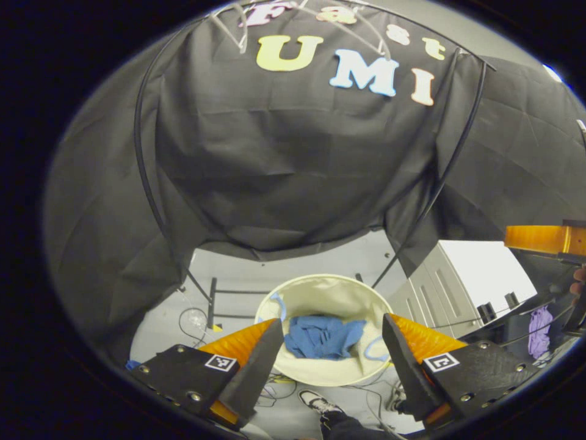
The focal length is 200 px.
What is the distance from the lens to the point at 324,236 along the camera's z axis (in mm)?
1322

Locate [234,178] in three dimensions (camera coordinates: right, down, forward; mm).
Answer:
(-311, -244, 969)

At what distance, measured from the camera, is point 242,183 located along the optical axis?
39.21 inches

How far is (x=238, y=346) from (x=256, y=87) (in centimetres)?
96.4

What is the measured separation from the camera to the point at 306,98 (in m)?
0.727

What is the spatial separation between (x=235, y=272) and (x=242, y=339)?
1229mm

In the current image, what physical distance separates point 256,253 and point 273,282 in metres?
0.278

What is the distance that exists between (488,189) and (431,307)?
0.780 m

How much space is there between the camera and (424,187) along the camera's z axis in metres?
1.165

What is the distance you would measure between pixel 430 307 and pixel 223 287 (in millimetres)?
1158

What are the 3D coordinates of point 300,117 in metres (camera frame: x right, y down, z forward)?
(0.014, -0.535, 0.789)

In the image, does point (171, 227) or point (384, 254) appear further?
point (384, 254)

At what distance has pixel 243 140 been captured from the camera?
83.6cm

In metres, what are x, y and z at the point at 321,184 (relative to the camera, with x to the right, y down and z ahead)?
(0.156, -0.220, 1.049)

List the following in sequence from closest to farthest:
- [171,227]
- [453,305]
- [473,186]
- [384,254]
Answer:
[453,305] → [473,186] → [171,227] → [384,254]

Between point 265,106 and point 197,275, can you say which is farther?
point 197,275

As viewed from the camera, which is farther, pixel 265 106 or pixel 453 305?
pixel 265 106

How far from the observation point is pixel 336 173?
100.7cm

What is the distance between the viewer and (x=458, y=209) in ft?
2.910

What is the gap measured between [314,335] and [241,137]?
3.352ft

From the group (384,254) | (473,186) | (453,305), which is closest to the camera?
(453,305)

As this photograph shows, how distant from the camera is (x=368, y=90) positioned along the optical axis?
0.698 m

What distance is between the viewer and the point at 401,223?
1.377m
